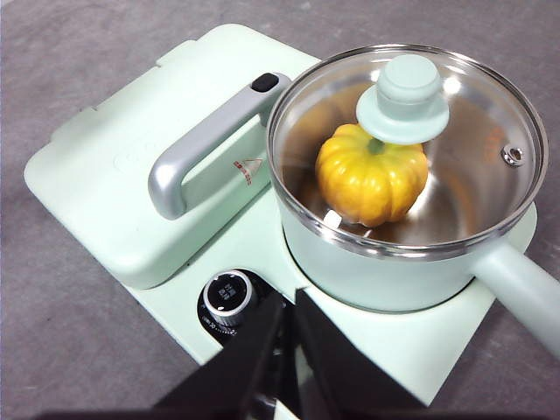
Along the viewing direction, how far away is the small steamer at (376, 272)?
0.214 m
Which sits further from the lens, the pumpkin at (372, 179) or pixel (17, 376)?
Pixel (17, 376)
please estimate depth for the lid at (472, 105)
0.245 m
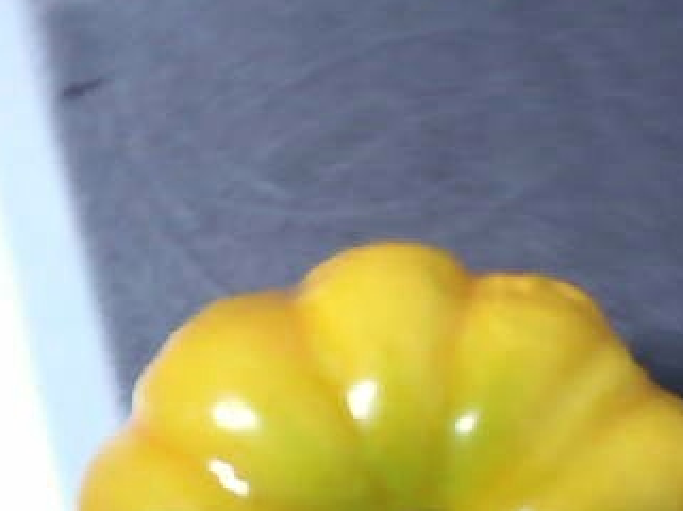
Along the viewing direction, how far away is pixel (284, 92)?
0.218 m
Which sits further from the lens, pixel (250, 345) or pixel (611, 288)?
Pixel (611, 288)
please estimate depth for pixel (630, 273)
0.193 m
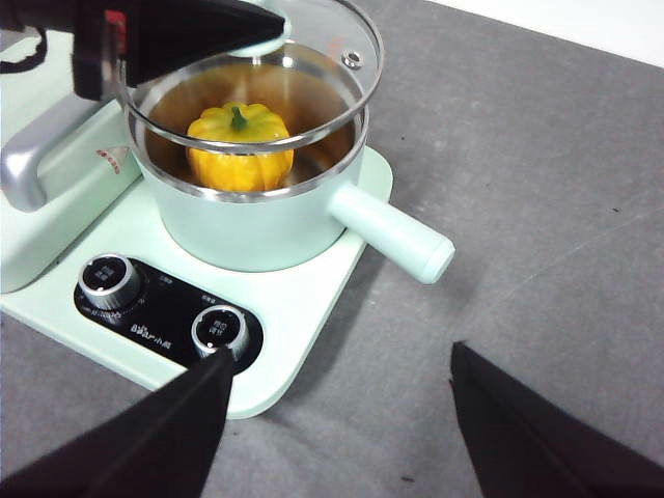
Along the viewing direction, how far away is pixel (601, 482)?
0.066 m
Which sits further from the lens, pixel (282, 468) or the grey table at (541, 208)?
The grey table at (541, 208)
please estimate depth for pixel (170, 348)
0.297 m
